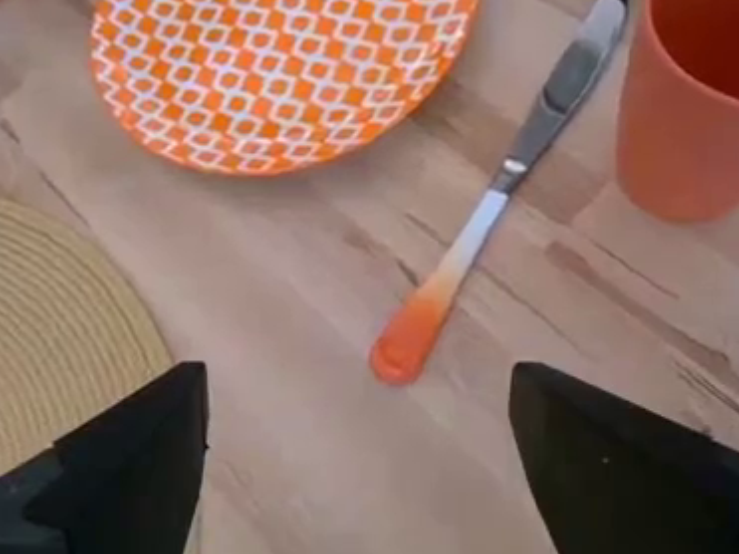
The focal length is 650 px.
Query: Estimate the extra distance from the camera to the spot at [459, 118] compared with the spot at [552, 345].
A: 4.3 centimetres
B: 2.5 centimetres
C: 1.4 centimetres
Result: A
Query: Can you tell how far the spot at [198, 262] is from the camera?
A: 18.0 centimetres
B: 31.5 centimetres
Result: B
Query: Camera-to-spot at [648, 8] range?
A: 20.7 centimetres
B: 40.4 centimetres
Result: A
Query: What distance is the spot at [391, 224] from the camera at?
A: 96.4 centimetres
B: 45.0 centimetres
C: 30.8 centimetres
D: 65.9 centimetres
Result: C
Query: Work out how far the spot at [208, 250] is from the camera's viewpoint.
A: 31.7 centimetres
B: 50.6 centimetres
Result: A
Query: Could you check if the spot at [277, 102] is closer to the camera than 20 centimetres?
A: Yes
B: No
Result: B
